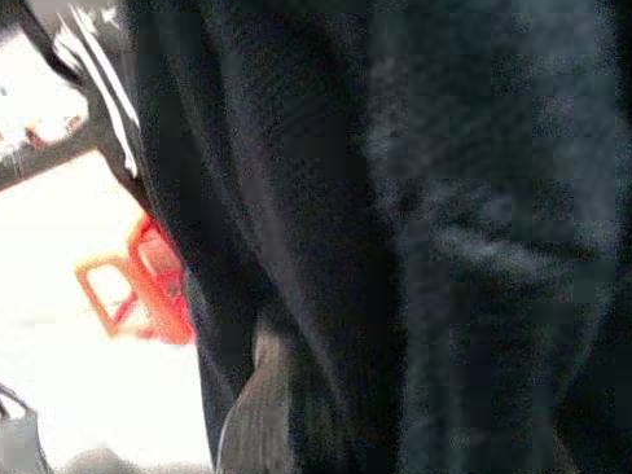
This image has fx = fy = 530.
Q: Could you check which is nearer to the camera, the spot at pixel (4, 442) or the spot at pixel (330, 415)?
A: The spot at pixel (330, 415).
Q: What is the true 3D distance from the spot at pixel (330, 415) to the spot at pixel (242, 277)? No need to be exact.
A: Approximately 2 in.
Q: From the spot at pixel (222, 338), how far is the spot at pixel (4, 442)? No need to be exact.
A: approx 10 in
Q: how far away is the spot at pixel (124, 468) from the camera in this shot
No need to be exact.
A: The spot at pixel (124, 468) sits about 12 in away.
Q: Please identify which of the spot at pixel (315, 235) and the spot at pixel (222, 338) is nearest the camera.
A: Should be the spot at pixel (315, 235).
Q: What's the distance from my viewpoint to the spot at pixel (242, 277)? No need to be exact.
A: Roughly 4 in from the viewpoint.
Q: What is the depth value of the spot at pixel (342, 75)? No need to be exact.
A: The depth is 2 in.
